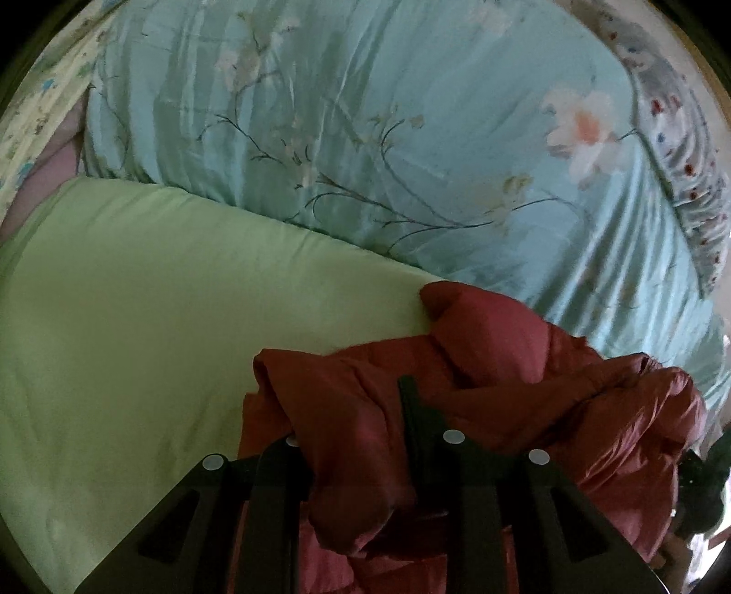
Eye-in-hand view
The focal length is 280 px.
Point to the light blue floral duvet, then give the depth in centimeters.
[389, 160], 22.7 centimetres
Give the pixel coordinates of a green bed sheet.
[136, 320]
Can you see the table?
No.
